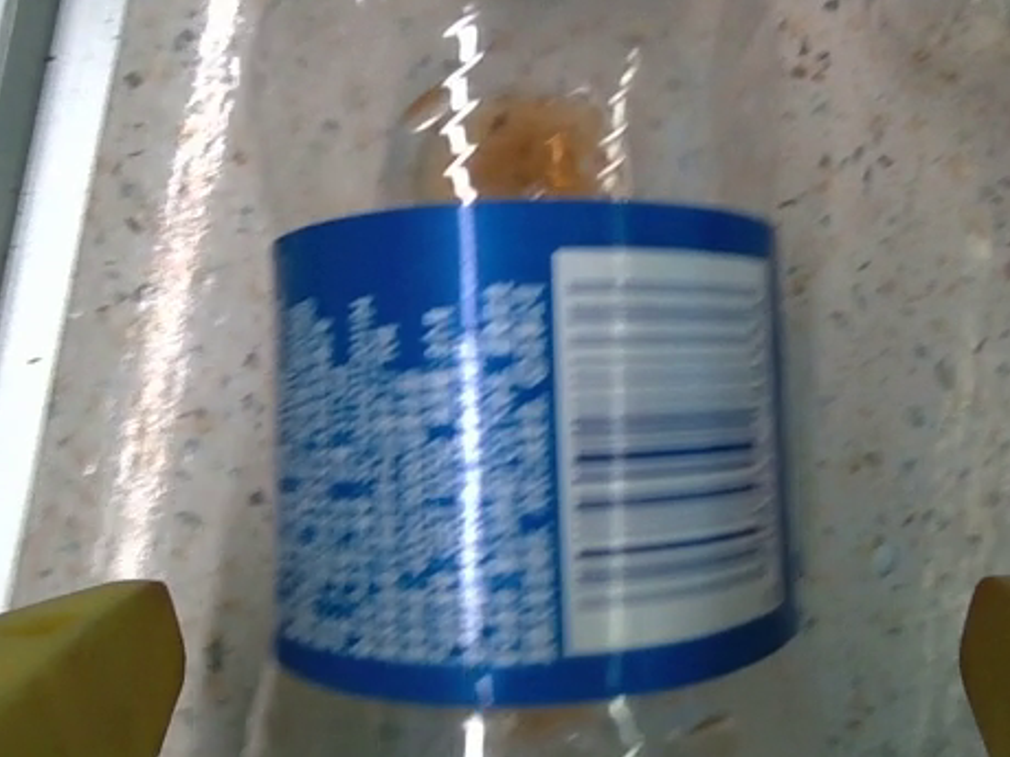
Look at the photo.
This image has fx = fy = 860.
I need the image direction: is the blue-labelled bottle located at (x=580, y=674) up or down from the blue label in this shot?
Down.
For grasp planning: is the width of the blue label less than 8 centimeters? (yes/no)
Yes.
